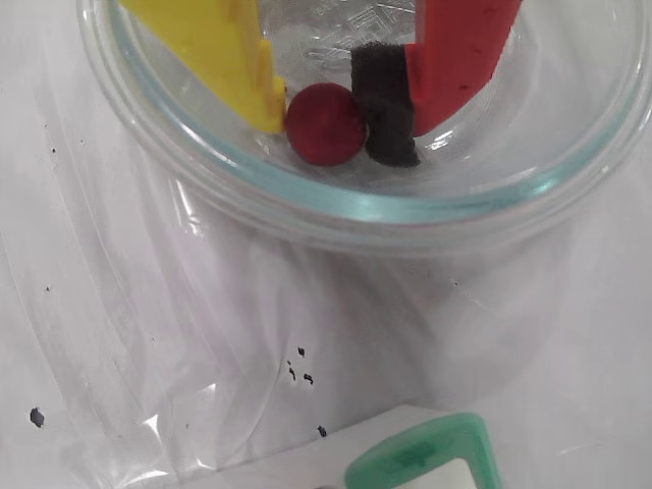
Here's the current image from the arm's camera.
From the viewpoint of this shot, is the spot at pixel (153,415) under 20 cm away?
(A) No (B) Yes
(B)
